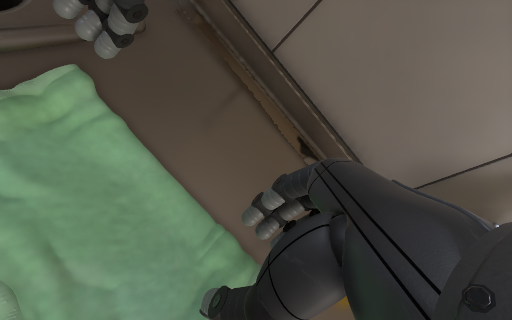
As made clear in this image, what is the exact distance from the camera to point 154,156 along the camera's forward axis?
18.5 centimetres

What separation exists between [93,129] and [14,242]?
77 mm

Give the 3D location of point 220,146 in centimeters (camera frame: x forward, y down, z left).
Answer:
(26.0, -1.4, 3.8)

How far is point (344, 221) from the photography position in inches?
2.92

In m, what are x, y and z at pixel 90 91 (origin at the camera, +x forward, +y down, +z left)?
(0.171, -0.048, 0.115)

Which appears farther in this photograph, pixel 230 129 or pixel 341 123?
pixel 341 123

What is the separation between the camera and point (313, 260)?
2.81 inches

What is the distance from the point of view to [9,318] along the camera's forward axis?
109 mm

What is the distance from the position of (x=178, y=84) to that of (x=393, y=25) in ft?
0.85

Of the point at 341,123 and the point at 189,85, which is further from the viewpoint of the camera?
the point at 341,123

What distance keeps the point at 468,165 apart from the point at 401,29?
0.20 meters

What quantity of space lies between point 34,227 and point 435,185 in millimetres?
447

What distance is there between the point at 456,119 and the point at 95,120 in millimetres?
391

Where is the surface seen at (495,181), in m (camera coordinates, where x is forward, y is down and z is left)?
(0.326, 0.029, -0.319)

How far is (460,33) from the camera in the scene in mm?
269

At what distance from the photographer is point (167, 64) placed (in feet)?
0.87

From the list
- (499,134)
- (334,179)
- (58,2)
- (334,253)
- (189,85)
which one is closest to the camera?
(334,253)

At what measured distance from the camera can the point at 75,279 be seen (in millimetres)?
132

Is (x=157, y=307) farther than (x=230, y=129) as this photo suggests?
No

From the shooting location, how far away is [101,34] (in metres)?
0.14

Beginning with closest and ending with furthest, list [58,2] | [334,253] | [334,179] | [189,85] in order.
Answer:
[334,253] → [334,179] → [58,2] → [189,85]

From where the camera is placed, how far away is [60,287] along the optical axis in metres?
0.12

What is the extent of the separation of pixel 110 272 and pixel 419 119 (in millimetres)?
374
